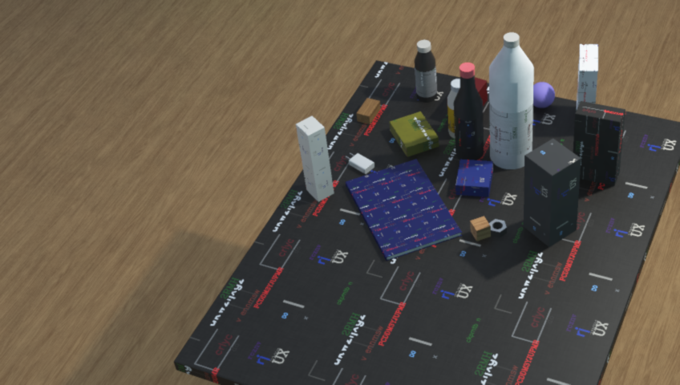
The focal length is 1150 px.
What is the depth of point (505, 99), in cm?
228.9
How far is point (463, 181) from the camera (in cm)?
236.4
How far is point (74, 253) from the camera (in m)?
3.462
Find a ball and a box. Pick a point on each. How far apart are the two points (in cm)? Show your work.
Ball: pixel (543, 95), depth ≈ 250.6 cm
Box: pixel (474, 178), depth ≈ 236.8 cm
Offset in the image plane ≈ 24.7 cm
Depth offset = 250.6 − 236.8 = 13.8 cm
Distance = √(offset in the image plane² + depth offset²) = √(24.7² + 13.8²) = 28.3 cm
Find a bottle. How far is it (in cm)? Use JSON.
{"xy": [425, 73], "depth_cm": 254.1}
